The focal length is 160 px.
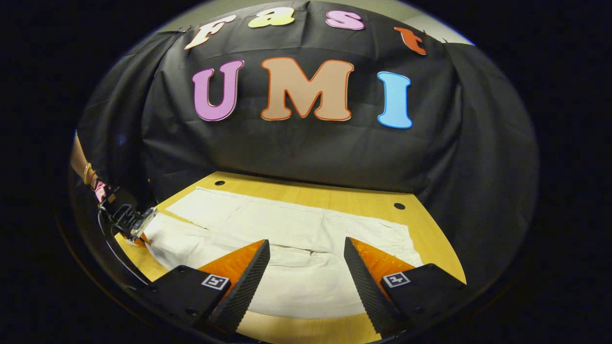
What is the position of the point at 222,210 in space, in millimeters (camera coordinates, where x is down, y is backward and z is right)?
(148, -460, -283)

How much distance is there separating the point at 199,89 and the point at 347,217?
2.611ft

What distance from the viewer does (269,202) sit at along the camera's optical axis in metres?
0.542

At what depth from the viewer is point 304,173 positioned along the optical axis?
65.7 cm

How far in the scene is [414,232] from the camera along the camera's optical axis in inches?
15.60

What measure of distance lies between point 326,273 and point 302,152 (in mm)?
484

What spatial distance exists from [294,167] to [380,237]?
442mm

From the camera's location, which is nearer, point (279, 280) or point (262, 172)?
point (279, 280)

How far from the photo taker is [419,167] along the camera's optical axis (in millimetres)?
576

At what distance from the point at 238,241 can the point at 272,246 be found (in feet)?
0.309

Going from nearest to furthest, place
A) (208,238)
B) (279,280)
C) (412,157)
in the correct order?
(279,280) → (208,238) → (412,157)

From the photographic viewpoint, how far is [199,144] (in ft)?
1.896

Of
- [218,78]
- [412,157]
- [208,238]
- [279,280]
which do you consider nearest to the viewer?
[279,280]

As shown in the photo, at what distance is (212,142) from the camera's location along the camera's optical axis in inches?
23.04

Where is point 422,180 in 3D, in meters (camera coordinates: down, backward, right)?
(0.043, -0.604, 0.561)

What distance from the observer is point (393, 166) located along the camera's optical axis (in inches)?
23.17

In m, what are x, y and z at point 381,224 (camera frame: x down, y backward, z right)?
(0.193, -0.446, 0.247)

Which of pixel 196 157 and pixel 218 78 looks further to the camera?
pixel 196 157

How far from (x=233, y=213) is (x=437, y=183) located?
0.894 m

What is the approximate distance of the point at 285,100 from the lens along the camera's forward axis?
1.670 feet

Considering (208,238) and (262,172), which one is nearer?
(208,238)

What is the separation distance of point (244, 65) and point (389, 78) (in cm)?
56.8

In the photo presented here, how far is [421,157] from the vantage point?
1.812 ft
